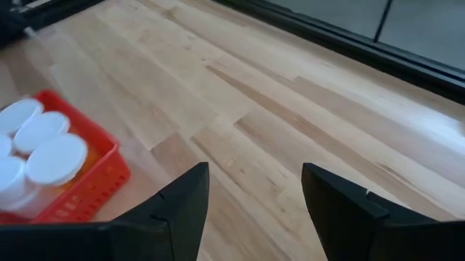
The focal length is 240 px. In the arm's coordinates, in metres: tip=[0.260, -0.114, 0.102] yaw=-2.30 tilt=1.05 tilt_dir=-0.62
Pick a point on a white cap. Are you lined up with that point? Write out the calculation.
White cap: at (49, 125)
Where the gripper would land if lowered vertically: (275, 238)
Error right in the picture ≈ -0.196 m
Error up in the picture ≈ 0.085 m
Picture right, in the arm's axes = (cos(yaw), sin(yaw)) = (cos(-2.30), sin(-2.30)) = (-0.666, -0.746)
Picture up, in the arm's axes = (-sin(yaw), cos(yaw)) = (0.746, -0.666)
Move = error right × picture right + error up × picture up = -0.196 × (-0.666, -0.746) + 0.085 × (0.746, -0.666) = (0.194, 0.090) m
Target = tip + move = (0.260, -0.114) + (0.194, 0.090) = (0.454, -0.024) m
Length of the move = √(0.194² + 0.090²) = 0.214 m
Lined up (within 0.02 m)? 0.214 ≥ 0.02, so no
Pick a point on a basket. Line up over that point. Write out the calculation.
Basket: at (96, 184)
Where the gripper would land if lowered vertically: (275, 238)
Error right in the picture ≈ -0.151 m
Error up in the picture ≈ 0.038 m
Picture right, in the arm's axes = (cos(yaw), sin(yaw)) = (cos(-2.30), sin(-2.30)) = (-0.666, -0.746)
Picture up, in the arm's axes = (-sin(yaw), cos(yaw)) = (0.746, -0.666)
Move = error right × picture right + error up × picture up = -0.151 × (-0.666, -0.746) + 0.038 × (0.746, -0.666) = (0.129, 0.087) m
Target = tip + move = (0.260, -0.114) + (0.129, 0.087) = (0.389, -0.027) m
Length of the move = √(0.129² + 0.087²) = 0.156 m
Lined up before moving (within 0.02 m)? 0.156 ≥ 0.02, so no
